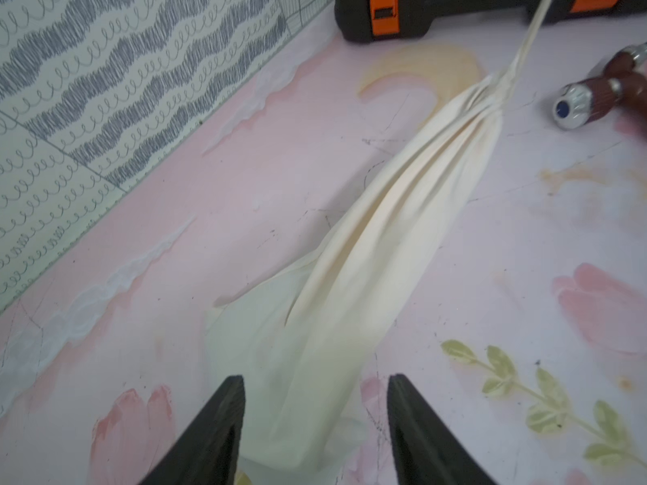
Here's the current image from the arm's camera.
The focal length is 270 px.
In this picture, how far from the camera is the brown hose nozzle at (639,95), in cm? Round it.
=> Roughly 25 centimeters from the viewpoint.
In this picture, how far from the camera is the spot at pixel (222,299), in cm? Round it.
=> Roughly 33 centimeters from the viewpoint.
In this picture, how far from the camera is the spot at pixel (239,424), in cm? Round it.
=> Roughly 9 centimeters from the viewpoint.
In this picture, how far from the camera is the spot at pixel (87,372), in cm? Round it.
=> Roughly 34 centimeters from the viewpoint.
